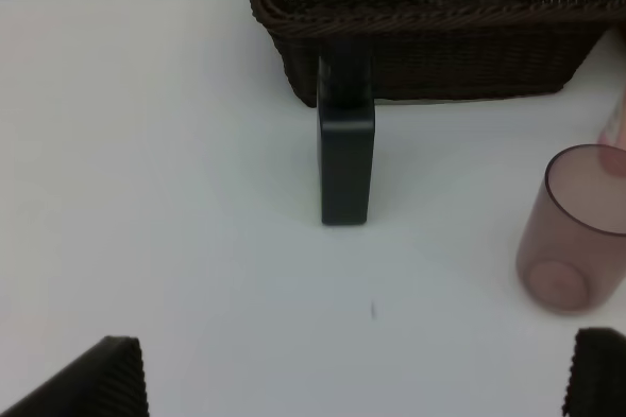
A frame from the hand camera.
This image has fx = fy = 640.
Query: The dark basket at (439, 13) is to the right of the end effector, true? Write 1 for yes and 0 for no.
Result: 1
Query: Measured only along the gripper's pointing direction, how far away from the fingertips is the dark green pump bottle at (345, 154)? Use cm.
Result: ~27.7 cm.
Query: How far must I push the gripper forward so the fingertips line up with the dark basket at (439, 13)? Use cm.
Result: ~38.1 cm.
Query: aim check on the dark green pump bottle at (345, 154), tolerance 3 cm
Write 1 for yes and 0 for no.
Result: 0
